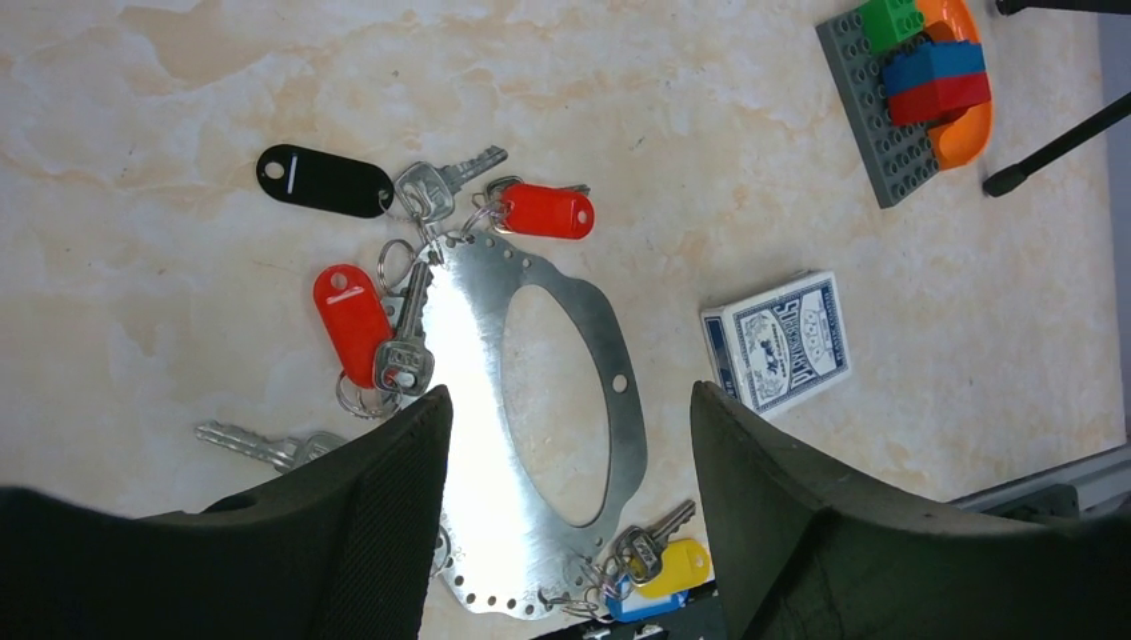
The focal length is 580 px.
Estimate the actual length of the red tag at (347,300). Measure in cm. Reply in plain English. The object referred to as the red tag at (347,300) is roughly 4.0 centimetres long.
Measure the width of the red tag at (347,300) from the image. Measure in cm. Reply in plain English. A grasp on the red tag at (347,300) requires a jaw opening of about 2.1 centimetres.
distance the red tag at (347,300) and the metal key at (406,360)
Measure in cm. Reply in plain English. The direct distance between the red tag at (347,300) and the metal key at (406,360) works out to 3.2 centimetres.
